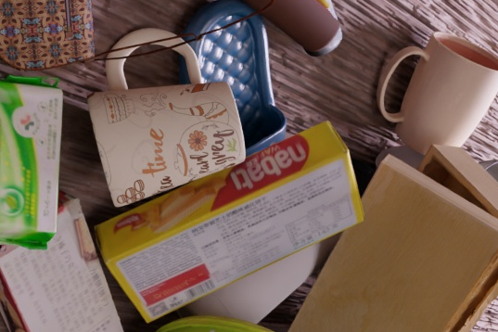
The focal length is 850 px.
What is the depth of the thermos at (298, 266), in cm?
79.3
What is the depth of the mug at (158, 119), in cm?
60.6
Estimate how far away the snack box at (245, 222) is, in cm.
67.2
